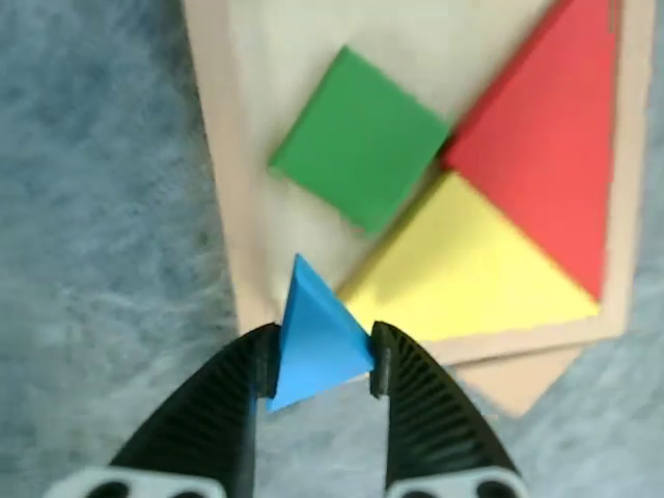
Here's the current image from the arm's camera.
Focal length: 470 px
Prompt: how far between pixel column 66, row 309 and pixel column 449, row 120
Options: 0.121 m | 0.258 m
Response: 0.121 m

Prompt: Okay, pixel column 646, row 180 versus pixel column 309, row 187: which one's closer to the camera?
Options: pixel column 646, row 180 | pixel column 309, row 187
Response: pixel column 309, row 187

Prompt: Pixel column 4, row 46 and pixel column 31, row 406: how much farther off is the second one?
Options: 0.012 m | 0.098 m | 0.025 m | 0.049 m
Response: 0.025 m

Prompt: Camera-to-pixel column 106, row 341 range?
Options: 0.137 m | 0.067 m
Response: 0.137 m

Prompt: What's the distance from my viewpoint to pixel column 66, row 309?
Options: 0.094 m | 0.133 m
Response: 0.133 m

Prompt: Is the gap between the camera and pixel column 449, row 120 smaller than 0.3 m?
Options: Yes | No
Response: Yes

